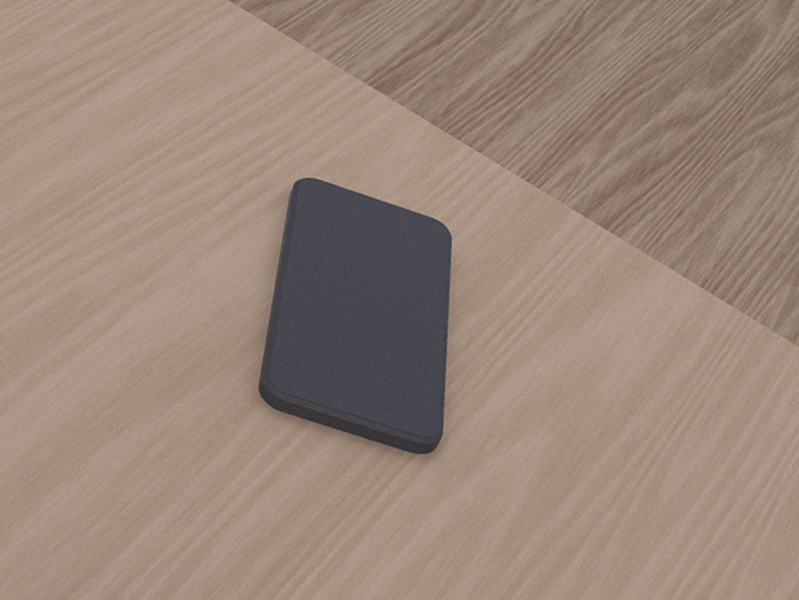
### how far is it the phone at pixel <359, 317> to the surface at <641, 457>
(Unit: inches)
around 4.7 in

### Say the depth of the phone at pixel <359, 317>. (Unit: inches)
around 30.6 in

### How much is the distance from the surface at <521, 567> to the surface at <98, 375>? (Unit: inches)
around 6.3 in

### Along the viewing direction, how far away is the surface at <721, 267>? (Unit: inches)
around 104.2 in

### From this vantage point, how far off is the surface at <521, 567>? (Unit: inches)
around 28.1 in

